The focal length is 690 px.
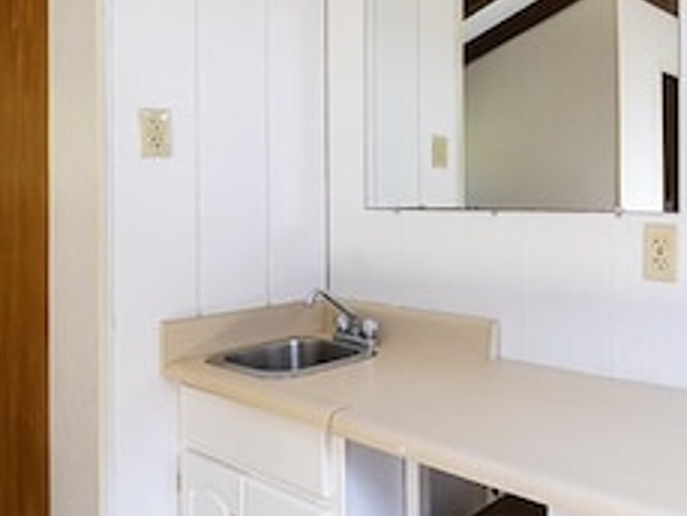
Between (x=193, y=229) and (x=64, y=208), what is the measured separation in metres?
0.30

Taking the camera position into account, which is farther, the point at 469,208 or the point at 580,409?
the point at 469,208

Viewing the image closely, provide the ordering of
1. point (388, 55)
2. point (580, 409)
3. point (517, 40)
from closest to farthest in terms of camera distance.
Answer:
point (580, 409) → point (517, 40) → point (388, 55)

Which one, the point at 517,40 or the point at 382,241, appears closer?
the point at 517,40

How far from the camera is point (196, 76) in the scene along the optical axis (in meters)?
1.77

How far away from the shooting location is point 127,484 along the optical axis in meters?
1.75

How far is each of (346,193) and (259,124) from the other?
0.97 ft

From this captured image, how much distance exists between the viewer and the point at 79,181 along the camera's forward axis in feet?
5.75

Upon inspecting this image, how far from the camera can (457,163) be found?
167 cm

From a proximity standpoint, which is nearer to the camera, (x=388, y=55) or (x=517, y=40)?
(x=517, y=40)

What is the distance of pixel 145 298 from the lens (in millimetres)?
1731

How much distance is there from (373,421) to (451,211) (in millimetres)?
639

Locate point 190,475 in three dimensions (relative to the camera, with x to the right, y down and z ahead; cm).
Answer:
(-32, 49, 175)

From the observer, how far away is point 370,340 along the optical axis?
1788mm

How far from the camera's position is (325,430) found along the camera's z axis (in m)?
1.32

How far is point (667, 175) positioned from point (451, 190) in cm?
57

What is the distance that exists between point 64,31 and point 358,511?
131cm

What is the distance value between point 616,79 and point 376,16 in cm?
75

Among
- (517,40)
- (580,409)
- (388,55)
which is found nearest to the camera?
(580,409)

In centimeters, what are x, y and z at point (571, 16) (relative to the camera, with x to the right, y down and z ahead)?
(51, -54, 143)

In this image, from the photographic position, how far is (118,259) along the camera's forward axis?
1688 millimetres

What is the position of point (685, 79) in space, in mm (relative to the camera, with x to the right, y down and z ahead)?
(660, -343, 1199)

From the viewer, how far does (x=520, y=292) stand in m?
1.54
